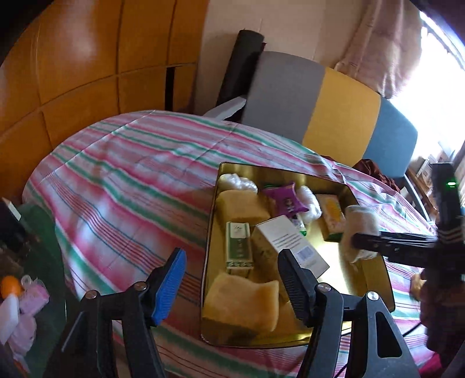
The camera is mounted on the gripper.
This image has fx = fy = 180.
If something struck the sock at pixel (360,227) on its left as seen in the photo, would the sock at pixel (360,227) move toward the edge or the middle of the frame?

the edge

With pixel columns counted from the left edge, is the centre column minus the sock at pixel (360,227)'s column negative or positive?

negative

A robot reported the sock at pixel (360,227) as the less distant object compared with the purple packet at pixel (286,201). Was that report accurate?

yes

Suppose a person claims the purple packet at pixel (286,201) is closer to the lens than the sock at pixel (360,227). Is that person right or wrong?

wrong

